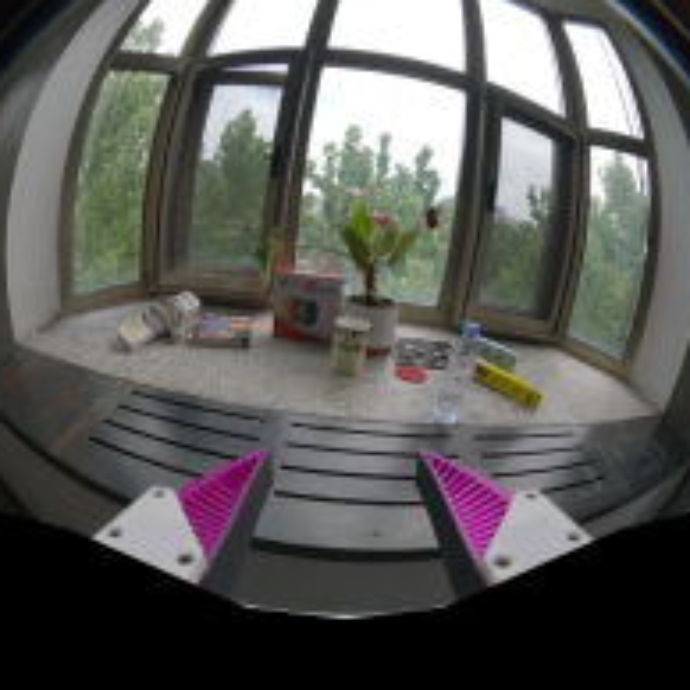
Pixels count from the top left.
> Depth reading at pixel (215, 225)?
roughly 1139 mm
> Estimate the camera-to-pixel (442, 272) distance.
roughly 1263 mm
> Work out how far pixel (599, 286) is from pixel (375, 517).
roughly 1450 mm
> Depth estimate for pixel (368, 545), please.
roughly 343 mm
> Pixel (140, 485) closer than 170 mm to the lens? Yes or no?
no
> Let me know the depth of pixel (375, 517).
roughly 392 mm
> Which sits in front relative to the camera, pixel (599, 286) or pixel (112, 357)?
pixel (112, 357)
